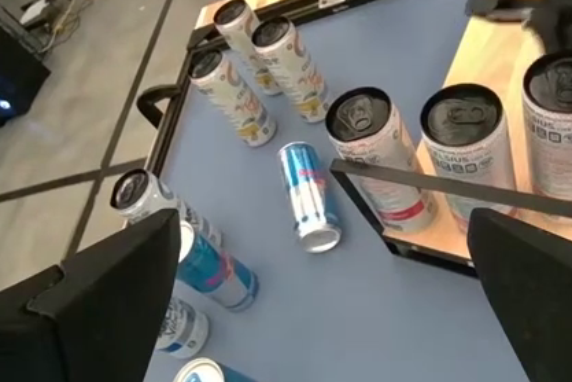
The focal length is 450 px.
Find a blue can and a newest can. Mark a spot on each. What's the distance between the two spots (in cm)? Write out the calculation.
Blue can: pixel (211, 271), depth ~ 45.3 cm
Newest can: pixel (464, 121), depth ~ 29.9 cm
Gap across the image ~ 24.2 cm
Depth gap = 45.3 - 29.9 = 15.4 cm
Straight-line distance = sqrt(gap across the image**2 + depth gap**2) = sqrt(24.2**2 + 15.4**2) = 28.7 cm
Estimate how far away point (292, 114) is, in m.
0.67
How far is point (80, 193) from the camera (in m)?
2.12
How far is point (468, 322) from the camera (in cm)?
40.9
